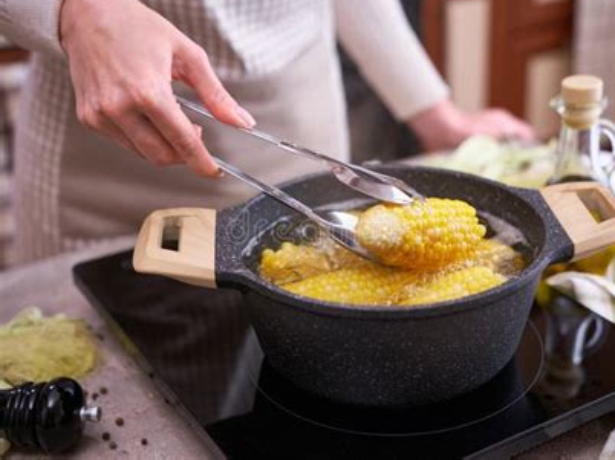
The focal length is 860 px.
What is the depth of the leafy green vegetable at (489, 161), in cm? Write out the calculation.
Opposite edges: (425, 159), (554, 167)
Real size ≈ 16.7 cm
Size in pixels = √((554 - 425)² + (167 - 159)²) = 129 px
Depth = focal length · real size / size in pixels = 860 · 16.7 / 129 = 111.3 cm
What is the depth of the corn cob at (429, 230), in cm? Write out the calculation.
Opposite edges: (358, 243), (485, 226)
Real size ≈ 10.0 cm
Size in pixels = √((485 - 358)² + (243 - 226)²) = 128 px
Depth = focal length · real size / size in pixels = 860 · 10.0 / 128 = 67.2 cm
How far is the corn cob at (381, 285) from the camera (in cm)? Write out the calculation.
Opposite edges: (282, 287), (501, 284)
Real size ≈ 17.0 cm
Size in pixels = √((501 - 282)² + (287 - 284)²) = 219 px
Depth = focal length · real size / size in pixels = 860 · 17.0 / 219 = 66.8 cm
